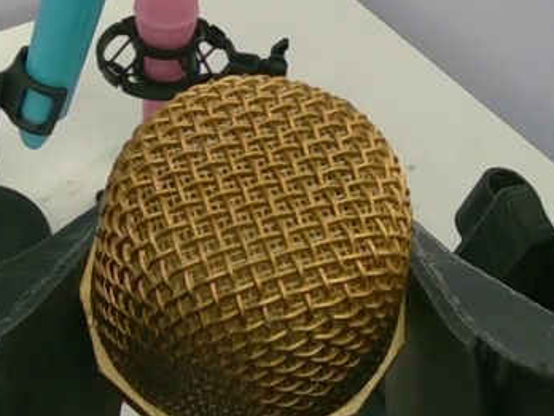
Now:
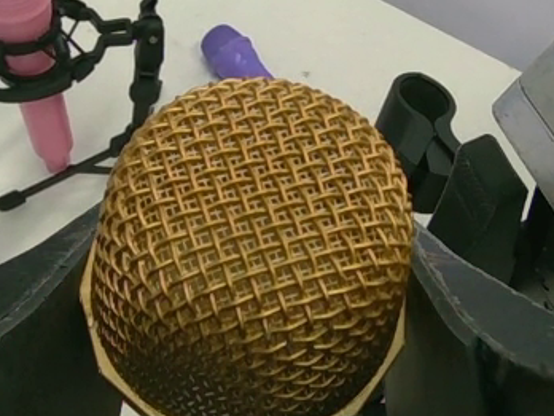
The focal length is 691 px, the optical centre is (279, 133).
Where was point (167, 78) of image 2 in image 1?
hidden
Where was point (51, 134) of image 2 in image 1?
hidden
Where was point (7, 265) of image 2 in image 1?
on the gripper
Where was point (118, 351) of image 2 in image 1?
on the gripper
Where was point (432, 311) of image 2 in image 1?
on the gripper
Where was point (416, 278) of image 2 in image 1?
on the gripper
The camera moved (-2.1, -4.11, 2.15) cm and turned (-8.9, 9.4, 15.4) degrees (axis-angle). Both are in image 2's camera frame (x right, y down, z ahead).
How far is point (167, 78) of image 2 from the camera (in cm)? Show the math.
Match in image 1: hidden, so can't triangulate
Depth by eye ~ 70.9 cm
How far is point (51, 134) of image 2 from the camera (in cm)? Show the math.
Match in image 1: hidden, so can't triangulate
Depth by eye ~ 53.0 cm
